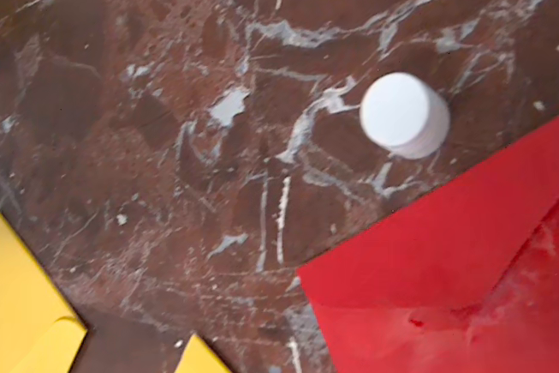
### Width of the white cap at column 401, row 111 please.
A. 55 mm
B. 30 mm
B.

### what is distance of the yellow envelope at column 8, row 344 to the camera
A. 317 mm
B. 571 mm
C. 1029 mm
A.

